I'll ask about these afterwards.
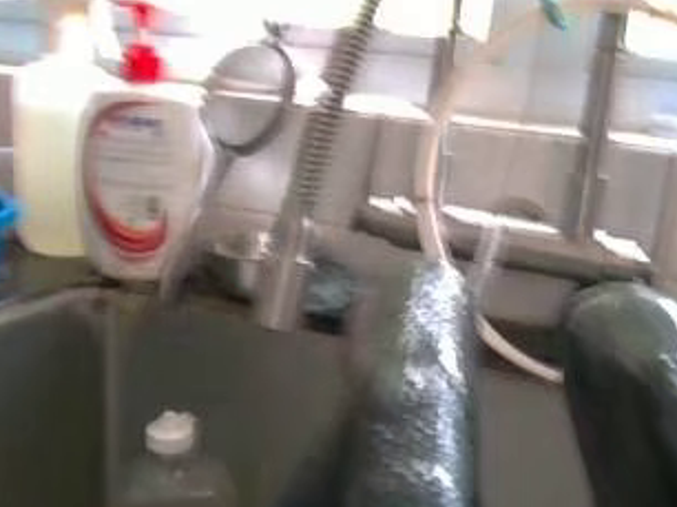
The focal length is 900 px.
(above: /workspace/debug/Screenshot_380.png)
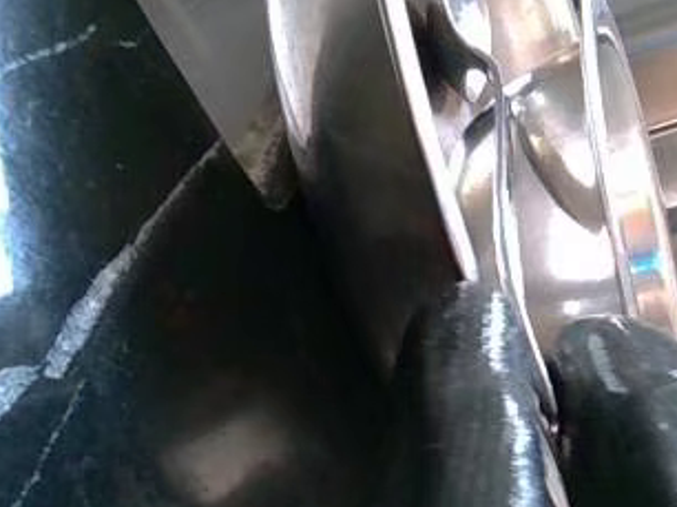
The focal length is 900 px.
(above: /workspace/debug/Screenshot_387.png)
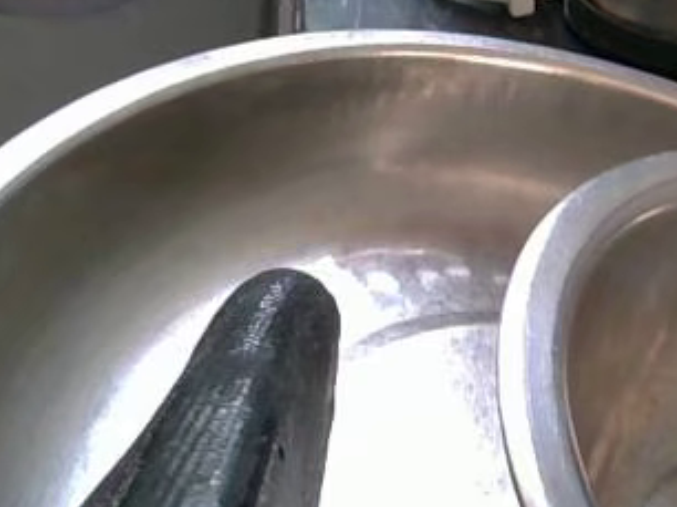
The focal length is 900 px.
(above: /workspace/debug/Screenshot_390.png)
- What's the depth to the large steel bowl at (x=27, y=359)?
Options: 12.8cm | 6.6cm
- 12.8cm
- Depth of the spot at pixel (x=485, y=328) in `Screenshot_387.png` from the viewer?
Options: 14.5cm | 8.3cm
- 8.3cm
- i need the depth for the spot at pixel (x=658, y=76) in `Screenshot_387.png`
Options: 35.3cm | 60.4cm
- 35.3cm
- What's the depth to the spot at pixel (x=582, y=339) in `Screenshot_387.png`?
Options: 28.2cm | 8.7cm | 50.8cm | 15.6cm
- 8.7cm
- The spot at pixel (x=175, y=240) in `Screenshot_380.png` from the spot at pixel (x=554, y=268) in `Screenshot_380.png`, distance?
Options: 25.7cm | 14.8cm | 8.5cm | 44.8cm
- 25.7cm
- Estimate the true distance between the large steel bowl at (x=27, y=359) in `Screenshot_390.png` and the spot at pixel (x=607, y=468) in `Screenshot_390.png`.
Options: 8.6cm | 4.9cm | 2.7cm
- 8.6cm
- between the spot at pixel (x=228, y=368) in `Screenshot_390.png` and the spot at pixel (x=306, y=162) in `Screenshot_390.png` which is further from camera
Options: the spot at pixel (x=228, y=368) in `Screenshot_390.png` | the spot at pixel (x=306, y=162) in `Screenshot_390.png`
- the spot at pixel (x=306, y=162) in `Screenshot_390.png`
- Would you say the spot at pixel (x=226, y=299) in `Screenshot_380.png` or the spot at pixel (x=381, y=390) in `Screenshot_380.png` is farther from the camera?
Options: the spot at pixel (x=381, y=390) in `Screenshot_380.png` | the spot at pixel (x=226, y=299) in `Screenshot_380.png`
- the spot at pixel (x=226, y=299) in `Screenshot_380.png`
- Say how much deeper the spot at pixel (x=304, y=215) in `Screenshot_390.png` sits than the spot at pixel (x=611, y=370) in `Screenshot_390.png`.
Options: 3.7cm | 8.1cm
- 3.7cm
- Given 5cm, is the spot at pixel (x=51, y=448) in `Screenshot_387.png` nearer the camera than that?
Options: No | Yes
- No
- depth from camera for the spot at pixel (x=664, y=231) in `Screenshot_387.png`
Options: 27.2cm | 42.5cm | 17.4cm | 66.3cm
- 27.2cm
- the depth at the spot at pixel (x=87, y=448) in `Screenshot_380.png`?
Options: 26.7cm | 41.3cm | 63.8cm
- 63.8cm
